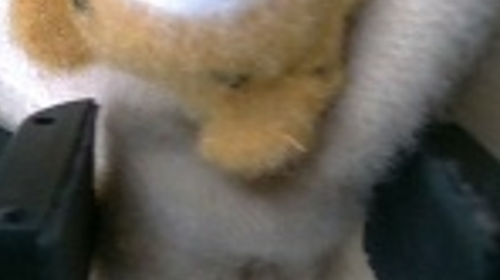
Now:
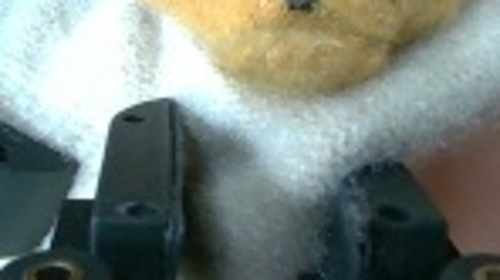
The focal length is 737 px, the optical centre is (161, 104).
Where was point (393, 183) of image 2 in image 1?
on the gripper
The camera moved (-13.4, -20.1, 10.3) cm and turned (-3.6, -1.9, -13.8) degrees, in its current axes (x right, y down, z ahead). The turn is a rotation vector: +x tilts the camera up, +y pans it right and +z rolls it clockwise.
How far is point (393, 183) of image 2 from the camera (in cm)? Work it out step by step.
In image 1: it moves with the camera, so can't triangulate
Depth ≈ 8.3 cm
